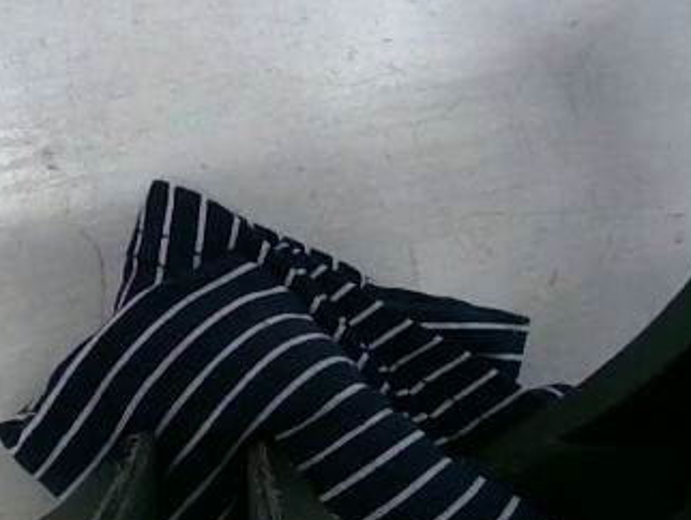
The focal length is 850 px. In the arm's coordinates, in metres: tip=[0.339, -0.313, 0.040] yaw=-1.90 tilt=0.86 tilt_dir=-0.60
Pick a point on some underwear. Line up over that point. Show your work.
Underwear: at (260, 355)
Spot straight below the gripper: (204, 450)
Offset right in the picture ≈ 0.010 m
Offset up in the picture ≈ 0.016 m
Picture right, in the arm's axes = (cos(yaw), sin(yaw)) = (cos(-1.90), sin(-1.90)) = (-0.323, -0.946)
Picture up, in the arm's axes = (-sin(yaw), cos(yaw)) = (0.946, -0.323)
Move = offset right * picture right + offset up * picture up = 0.010 * (-0.323, -0.946) + 0.016 * (0.946, -0.323) = (0.012, -0.015) m
Goal = tip + move = (0.339, -0.313) + (0.012, -0.015) = (0.351, -0.328) m
Length of the move = sqrt(0.012^2 + (-0.015)^2) = 0.019 m
Lined up to begin with (within 0.02 m)? 0.019 < 0.02, so yes
